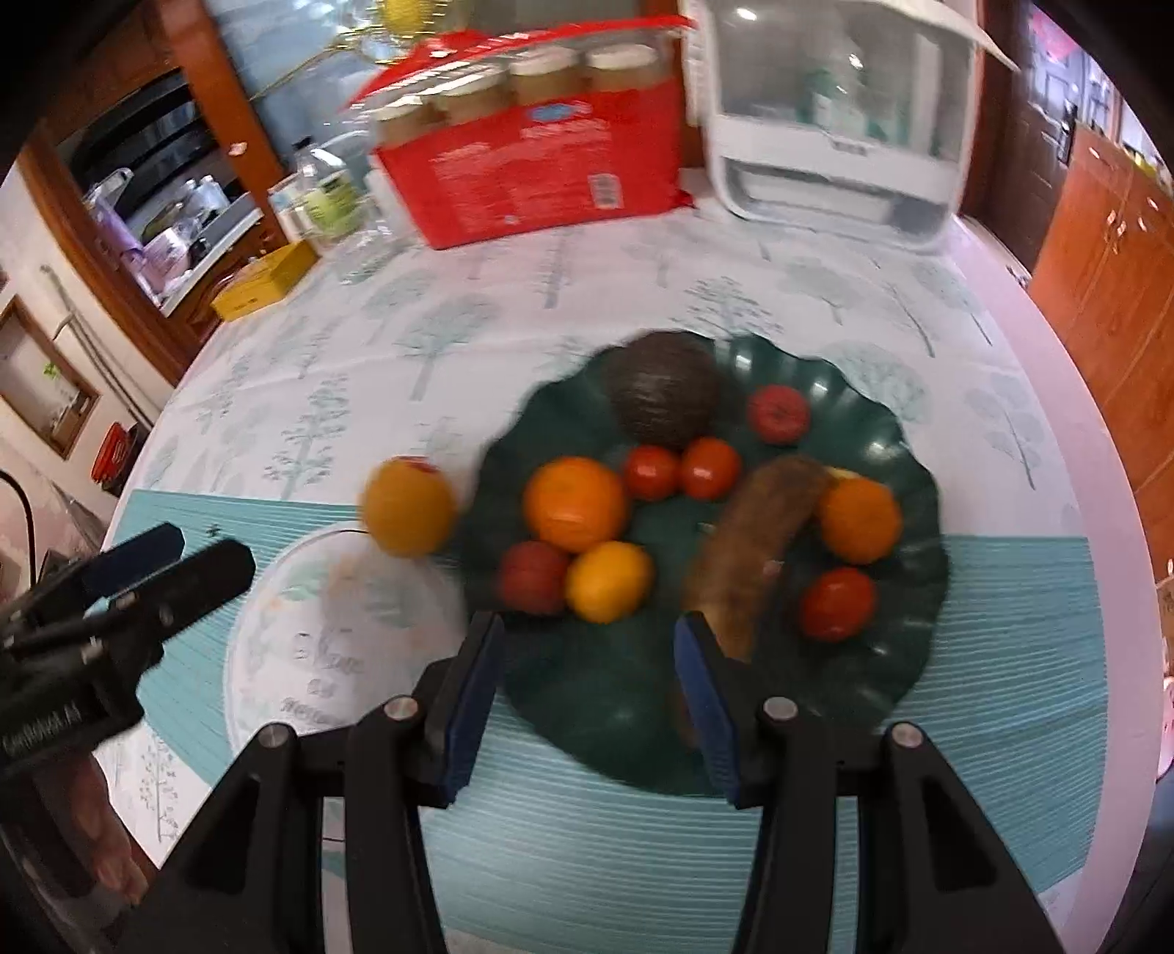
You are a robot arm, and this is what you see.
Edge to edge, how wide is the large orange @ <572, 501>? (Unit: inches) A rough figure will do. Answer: About 2 inches.
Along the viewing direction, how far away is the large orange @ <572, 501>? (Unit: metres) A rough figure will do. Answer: About 0.20 metres.
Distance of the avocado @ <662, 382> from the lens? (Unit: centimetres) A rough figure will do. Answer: About 20 centimetres.
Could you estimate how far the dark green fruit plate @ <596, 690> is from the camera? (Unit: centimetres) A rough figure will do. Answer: About 18 centimetres.
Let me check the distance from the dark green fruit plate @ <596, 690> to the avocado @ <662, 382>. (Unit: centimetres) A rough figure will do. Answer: About 14 centimetres.
